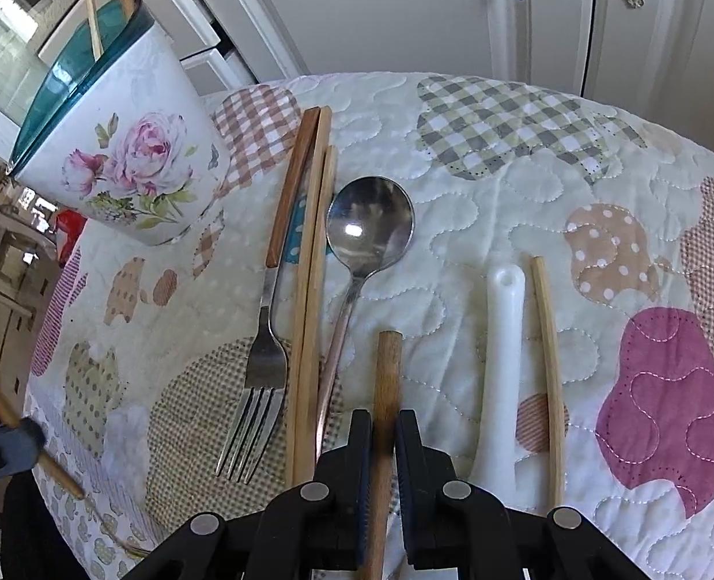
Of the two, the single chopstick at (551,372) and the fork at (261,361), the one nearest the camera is the single chopstick.
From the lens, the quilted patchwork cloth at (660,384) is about 9.7 cm away.
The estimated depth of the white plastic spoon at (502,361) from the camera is 12.1 cm.
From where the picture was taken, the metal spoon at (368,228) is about 14.3 cm away.
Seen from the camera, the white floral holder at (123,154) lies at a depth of 14.1 cm.
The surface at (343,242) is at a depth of 14.8 cm.
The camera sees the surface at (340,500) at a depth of 7.2 cm.
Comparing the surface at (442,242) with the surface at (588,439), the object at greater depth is the surface at (442,242).
